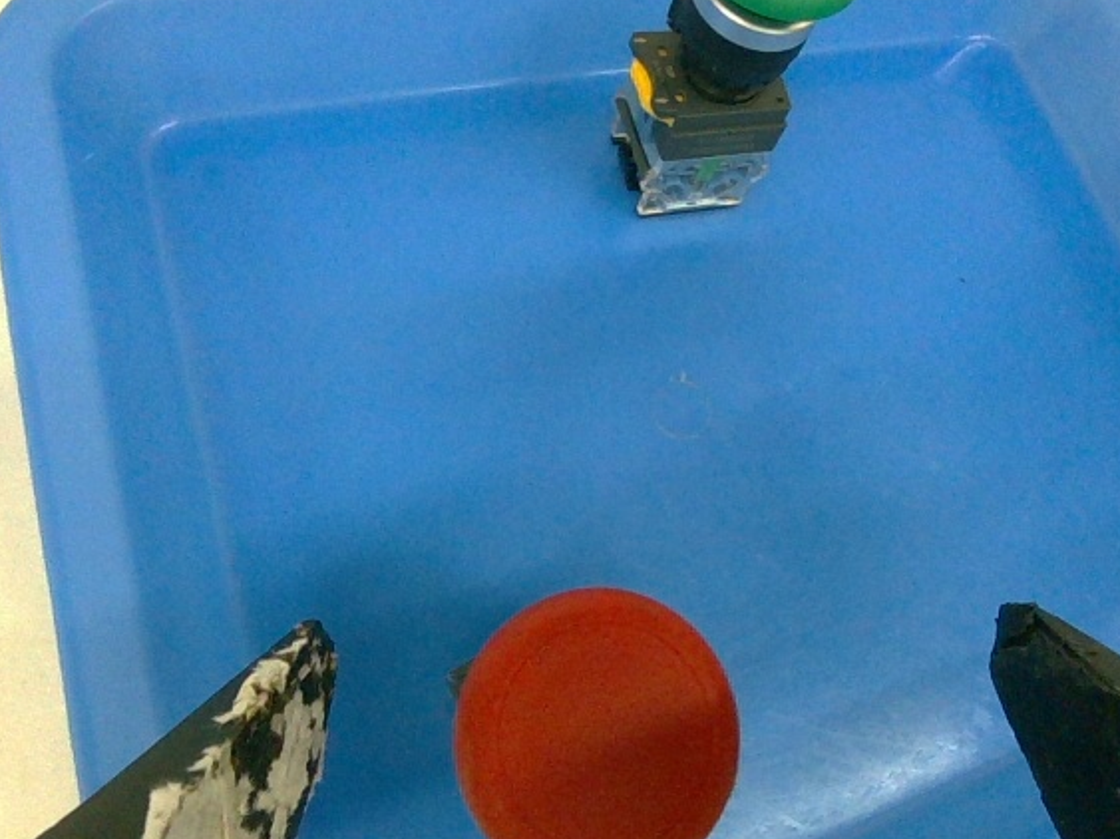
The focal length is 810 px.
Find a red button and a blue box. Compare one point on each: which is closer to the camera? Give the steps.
Red button: pixel (595, 736), depth ≈ 10.5 cm
Blue box: pixel (88, 468), depth ≈ 14.3 cm
Comparison: 10.5 < 14.3
Answer: red button
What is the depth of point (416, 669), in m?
0.172
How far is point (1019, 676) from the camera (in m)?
0.097
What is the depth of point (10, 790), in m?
0.151
